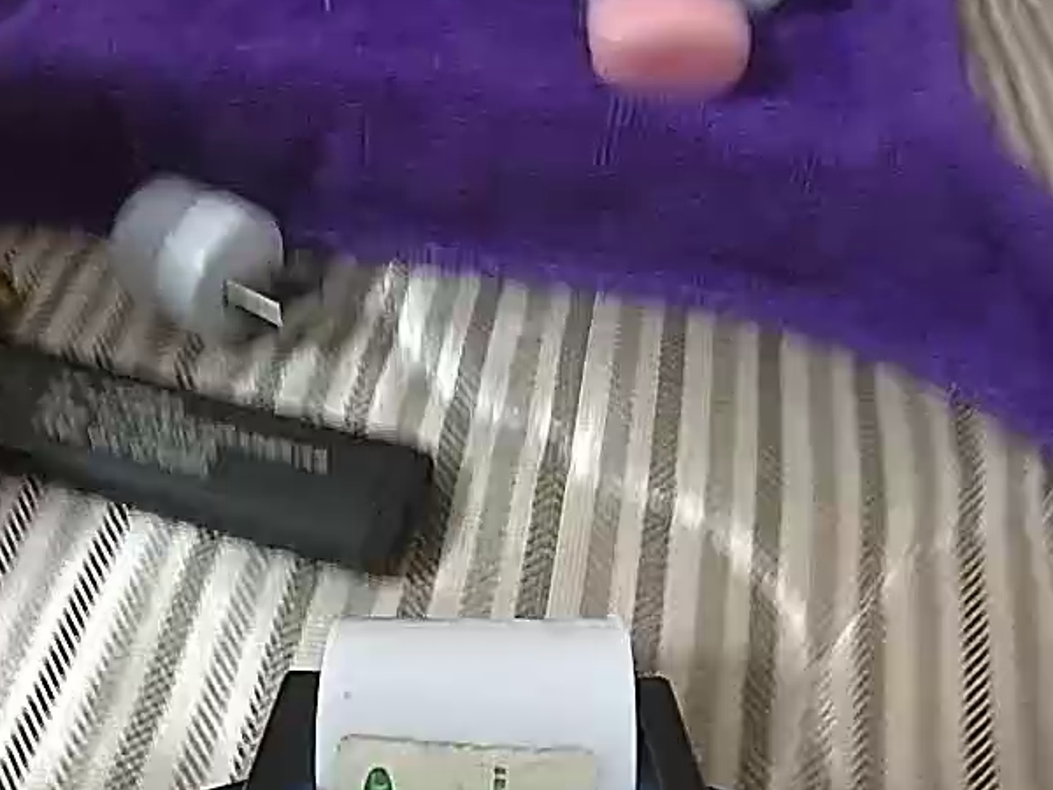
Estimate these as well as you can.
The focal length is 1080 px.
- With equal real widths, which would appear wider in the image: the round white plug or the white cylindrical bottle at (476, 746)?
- The white cylindrical bottle
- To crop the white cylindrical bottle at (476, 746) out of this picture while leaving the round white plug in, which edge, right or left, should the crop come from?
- Right
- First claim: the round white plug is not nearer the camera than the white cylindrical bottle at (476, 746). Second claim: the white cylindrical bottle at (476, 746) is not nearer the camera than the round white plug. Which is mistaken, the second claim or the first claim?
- The second claim
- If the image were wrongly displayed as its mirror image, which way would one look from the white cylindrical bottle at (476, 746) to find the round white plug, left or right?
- Right
